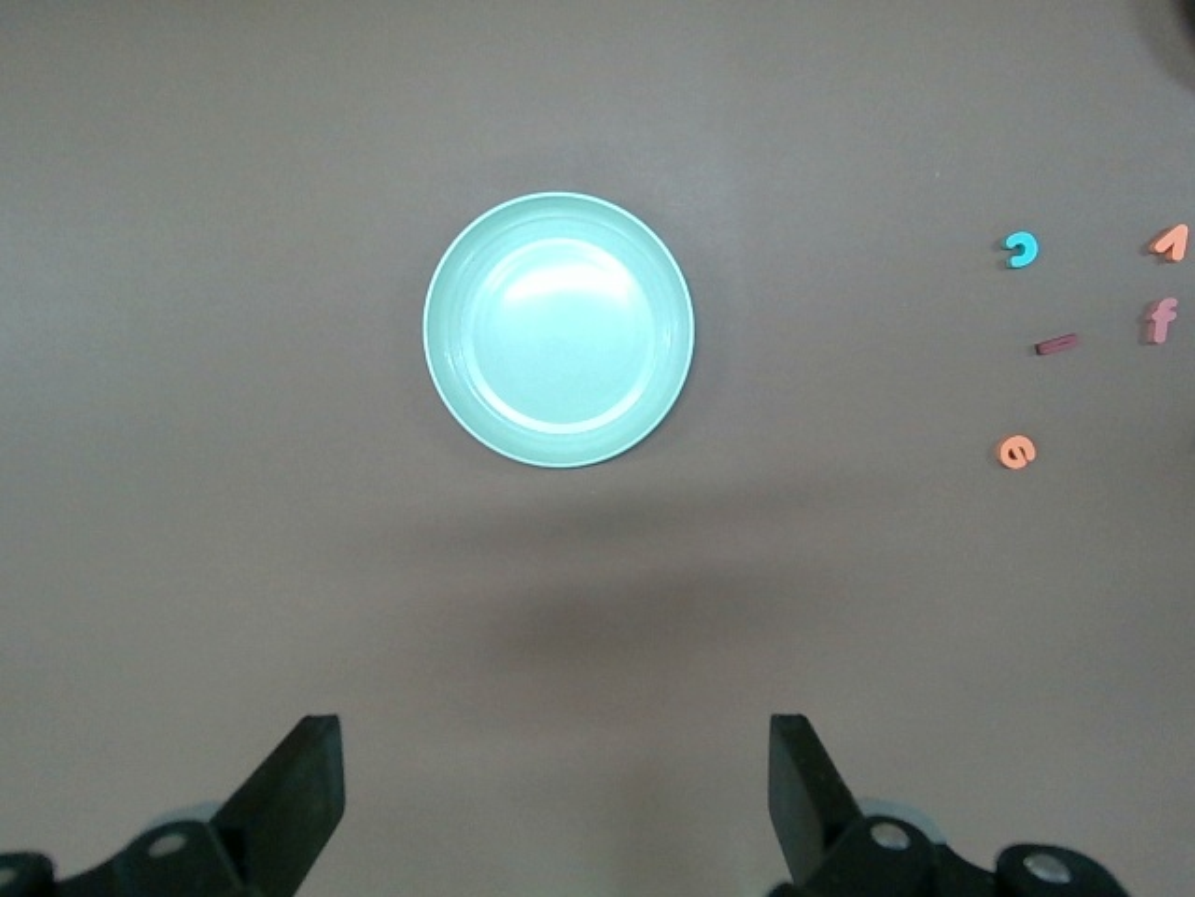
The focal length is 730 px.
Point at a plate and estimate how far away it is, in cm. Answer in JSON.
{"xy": [557, 313], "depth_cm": 54.0}
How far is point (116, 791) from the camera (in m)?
0.612
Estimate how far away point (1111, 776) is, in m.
0.593
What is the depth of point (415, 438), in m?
0.561
